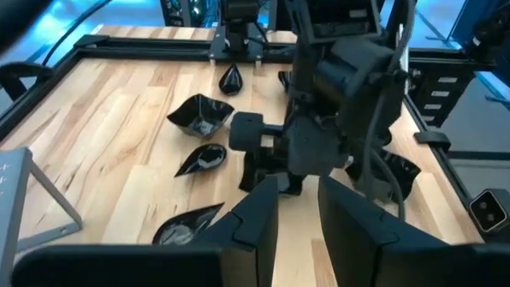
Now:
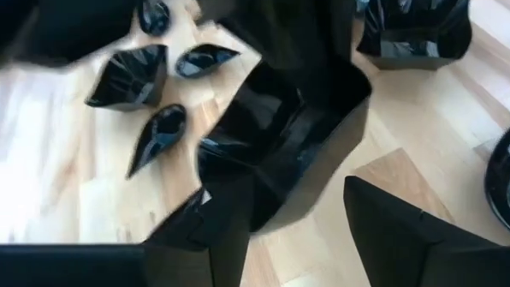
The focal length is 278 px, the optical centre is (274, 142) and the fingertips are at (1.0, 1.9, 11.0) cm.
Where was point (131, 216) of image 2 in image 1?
[161, 201]
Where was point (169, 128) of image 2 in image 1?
[208, 159]
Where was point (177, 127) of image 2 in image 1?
[216, 161]
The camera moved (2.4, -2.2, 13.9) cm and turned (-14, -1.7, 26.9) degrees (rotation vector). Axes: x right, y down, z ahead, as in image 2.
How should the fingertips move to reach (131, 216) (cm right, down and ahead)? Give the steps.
Same point in image 1: (161, 201)
Lens distortion: small
Corrected for the turn = (161, 201) rotated by (14, 1.7, -26.9) degrees = (196, 175)
Parallax in x = 196 - 131 = 65 px
Pixels from centre = 196 - 274 = -78 px
Depth = (focal length · move right - pixels from centre · move ahead) / parallax = (278 · 2.4 - (-78) · 13.9) / 65 = (667.2 - (-1084.2)) / 65 = 1751.4 / 65 = 26.9 cm
Right of the camera ≈ -14.0 cm
Down from the camera ≈ 7.2 cm
From the fingertips = (right, down, depth) - fingertips = (-14.0, 7.2, 26.9) - (1.0, 1.9, 11.0) = (-15.0, 5.3, 15.9) cm
Is that point where the fingertips would close? no
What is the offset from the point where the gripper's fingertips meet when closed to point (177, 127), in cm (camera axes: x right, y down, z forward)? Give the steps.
Same point in image 1: (216, 161)
Lens distortion: small
Corrected for the turn = (216, 161) rotated by (14, 1.7, -26.9) degrees = (223, 118)
Parallax in x = 223 - 177 = 46 px
Pixels from centre = 223 - 274 = -51 px
Depth = (focal length · move right - pixels from centre · move ahead) / parallax = (278 · 2.4 - (-51) · 13.9) / 46 = (667.2 - (-708.9)) / 46 = 1376.1 / 46 = 29.9 cm
Right of the camera = (x - centre x) · depth / focal length = (177 - 274) · 29.9 / 278 = -10.4 cm
Down from the camera = (y - centre y) · depth / focal length = (127 - 142) · 29.9 / 278 = -1.6 cm
From the fingertips = (right, down, depth) - fingertips = (-10.4, -1.6, 29.9) - (1.0, 1.9, 11.0) = (-11.4, -3.5, 18.9) cm
Is that point where the fingertips would close? no
